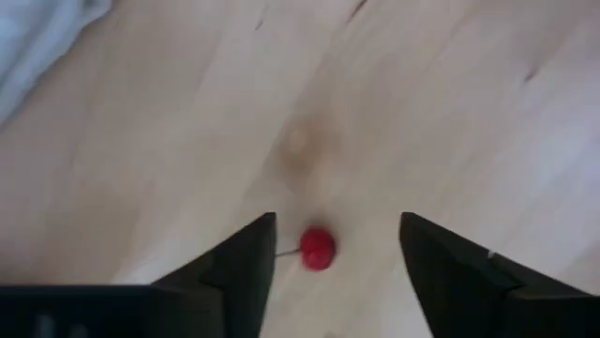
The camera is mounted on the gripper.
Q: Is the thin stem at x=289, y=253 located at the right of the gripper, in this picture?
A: No
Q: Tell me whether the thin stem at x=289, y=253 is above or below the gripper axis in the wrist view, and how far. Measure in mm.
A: Down: 68 millimetres
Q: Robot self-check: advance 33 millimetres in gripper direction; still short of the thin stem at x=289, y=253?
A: Yes
